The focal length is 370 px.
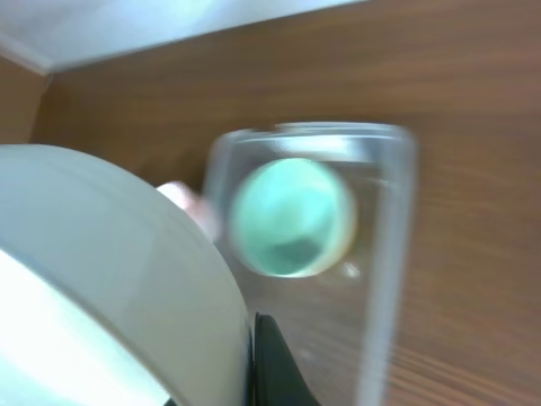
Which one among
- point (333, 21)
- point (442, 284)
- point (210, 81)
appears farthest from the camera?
point (210, 81)

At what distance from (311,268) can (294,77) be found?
0.839ft

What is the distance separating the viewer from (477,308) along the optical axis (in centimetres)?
33.6

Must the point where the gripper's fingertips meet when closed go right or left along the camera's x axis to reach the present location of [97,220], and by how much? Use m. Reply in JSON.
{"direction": "left", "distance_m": 0.024}

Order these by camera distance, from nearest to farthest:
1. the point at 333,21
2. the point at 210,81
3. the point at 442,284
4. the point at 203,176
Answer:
the point at 442,284 < the point at 333,21 < the point at 203,176 < the point at 210,81

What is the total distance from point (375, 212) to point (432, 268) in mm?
76

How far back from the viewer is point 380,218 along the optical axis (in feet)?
1.290

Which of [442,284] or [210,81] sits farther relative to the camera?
[210,81]

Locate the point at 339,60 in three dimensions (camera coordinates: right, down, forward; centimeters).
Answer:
(8.4, -17.6, 45.9)

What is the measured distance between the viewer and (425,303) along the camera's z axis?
1.168ft

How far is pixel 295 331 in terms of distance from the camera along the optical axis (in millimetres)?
409

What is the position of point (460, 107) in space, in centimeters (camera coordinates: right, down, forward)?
(18.7, -9.4, 37.9)

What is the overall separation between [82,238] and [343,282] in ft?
1.183

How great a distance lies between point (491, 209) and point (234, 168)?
247 millimetres

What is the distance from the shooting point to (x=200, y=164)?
538mm

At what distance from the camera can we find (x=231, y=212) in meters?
0.402

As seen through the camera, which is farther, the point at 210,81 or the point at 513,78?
the point at 210,81

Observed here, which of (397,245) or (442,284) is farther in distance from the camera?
(397,245)

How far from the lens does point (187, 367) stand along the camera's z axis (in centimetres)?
6.2

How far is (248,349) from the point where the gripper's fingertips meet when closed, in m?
0.016

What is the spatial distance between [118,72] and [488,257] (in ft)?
2.258

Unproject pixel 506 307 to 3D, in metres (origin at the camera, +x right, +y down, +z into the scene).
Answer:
(0.198, 0.088, 0.326)

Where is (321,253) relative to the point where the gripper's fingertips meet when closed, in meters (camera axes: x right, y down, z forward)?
(0.062, 0.018, 0.294)

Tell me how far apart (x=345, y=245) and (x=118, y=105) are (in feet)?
1.704

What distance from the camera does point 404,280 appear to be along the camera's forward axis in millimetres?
369

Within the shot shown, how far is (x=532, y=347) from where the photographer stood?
31.2 centimetres

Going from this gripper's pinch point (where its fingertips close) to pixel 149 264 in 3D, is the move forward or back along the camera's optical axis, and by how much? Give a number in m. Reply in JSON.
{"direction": "back", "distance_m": 0.025}
